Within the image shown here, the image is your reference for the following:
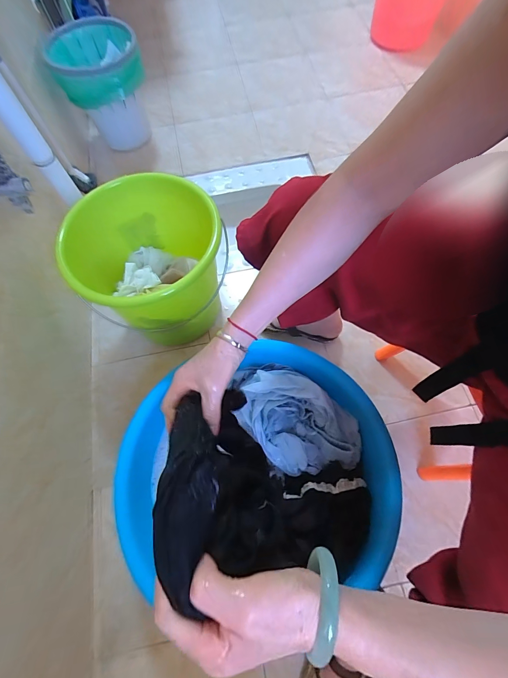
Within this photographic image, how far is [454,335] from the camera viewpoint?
46.1cm

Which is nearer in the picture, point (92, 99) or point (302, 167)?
point (92, 99)

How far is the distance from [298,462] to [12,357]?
55.6 cm

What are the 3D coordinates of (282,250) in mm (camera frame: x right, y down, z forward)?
(31, -98, 338)

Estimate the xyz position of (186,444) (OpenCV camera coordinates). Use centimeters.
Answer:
(-6.4, 10.1, 29.1)

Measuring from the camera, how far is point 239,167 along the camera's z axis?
1.081 metres

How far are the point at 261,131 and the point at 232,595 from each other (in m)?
1.329

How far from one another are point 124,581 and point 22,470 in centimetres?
32.8

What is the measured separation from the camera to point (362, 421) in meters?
0.603

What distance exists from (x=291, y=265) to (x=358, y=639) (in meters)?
0.307

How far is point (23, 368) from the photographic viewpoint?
1.809 feet

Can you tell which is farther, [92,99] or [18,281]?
[92,99]

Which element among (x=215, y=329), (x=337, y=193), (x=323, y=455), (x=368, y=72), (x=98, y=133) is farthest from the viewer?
(x=368, y=72)

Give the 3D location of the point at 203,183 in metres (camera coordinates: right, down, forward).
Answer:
(-0.179, -0.548, 1.072)

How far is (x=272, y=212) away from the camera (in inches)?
15.21

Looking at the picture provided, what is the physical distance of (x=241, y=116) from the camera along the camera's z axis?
3.823 ft

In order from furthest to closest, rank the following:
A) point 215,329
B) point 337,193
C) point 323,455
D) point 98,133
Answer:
point 98,133, point 215,329, point 323,455, point 337,193

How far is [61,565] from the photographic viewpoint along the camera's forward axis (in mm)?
554

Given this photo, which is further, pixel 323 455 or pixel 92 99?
pixel 92 99

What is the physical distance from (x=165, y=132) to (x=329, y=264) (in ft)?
3.641

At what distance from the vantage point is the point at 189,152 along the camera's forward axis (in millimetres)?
1106

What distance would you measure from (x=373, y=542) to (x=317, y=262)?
0.480 meters

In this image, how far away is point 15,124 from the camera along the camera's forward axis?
0.609 m
